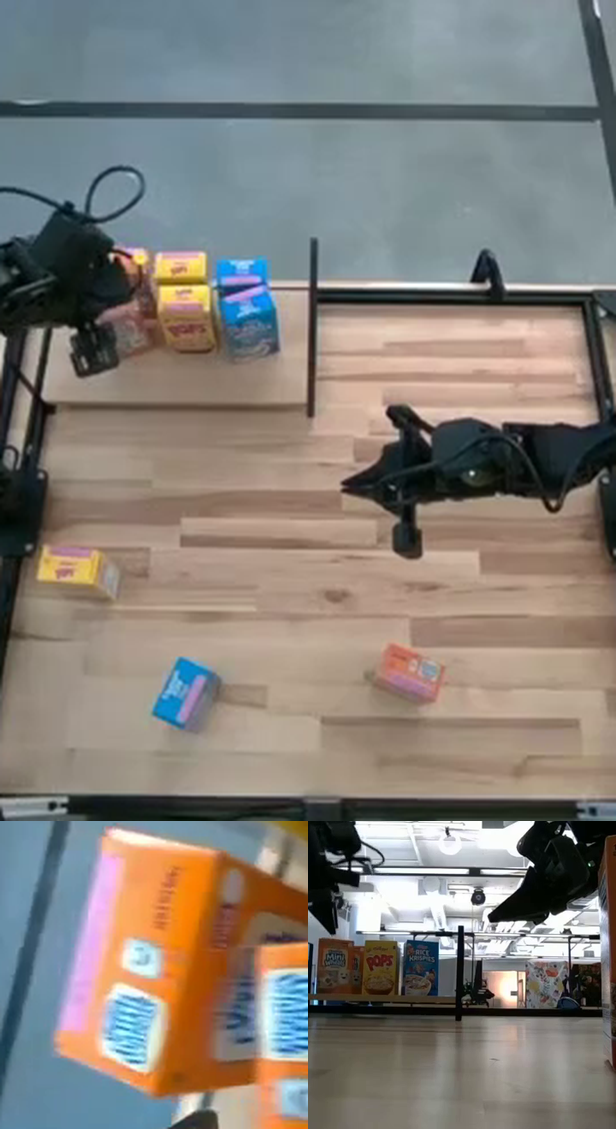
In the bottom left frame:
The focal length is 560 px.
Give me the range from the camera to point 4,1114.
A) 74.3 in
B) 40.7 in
A
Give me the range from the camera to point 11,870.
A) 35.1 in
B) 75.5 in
B
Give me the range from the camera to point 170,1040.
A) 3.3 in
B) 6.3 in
B
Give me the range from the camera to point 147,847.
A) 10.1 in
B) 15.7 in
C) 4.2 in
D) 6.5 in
D
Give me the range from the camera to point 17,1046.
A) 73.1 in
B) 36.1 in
A
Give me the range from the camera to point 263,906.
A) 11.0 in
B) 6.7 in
B
